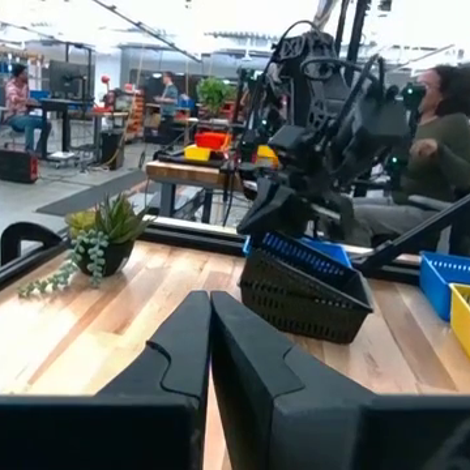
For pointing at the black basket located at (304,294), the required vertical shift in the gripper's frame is down.
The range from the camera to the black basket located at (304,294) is 48.5 cm.
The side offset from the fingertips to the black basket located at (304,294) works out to 13.6 cm to the right.
